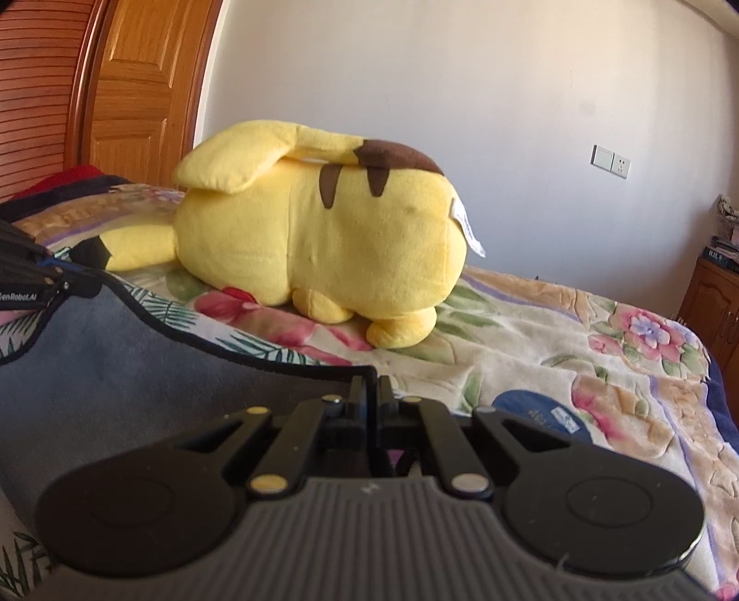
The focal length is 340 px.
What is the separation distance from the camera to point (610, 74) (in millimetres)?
857

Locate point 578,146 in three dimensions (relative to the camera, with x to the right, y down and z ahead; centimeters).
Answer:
(79.0, -59.3, 102.7)

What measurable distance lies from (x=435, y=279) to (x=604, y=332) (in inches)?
14.91

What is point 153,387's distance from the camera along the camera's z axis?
173 mm

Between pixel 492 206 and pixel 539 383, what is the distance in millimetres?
1034

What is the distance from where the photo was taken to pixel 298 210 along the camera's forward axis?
368 millimetres

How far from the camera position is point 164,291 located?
362 mm

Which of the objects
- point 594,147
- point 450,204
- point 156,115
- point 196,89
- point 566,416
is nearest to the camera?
point 566,416

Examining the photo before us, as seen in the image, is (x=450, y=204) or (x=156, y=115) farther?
(x=156, y=115)

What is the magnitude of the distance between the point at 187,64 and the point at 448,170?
134.8cm

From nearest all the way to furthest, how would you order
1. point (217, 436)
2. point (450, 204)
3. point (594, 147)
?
point (217, 436) → point (450, 204) → point (594, 147)

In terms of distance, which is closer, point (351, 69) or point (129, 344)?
point (129, 344)

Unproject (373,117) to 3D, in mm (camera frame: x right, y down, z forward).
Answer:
(10, -745, 1234)

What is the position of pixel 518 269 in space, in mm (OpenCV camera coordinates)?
(592, -132, 1279)

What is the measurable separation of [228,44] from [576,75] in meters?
1.601

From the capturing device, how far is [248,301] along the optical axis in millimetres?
380

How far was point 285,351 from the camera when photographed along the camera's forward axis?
28.6 centimetres

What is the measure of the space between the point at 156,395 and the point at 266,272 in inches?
8.56

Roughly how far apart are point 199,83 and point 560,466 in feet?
6.255

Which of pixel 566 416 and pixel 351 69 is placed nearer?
pixel 566 416

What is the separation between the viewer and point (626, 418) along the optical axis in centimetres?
30.2

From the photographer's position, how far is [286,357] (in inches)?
10.93

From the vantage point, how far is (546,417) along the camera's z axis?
16.8cm
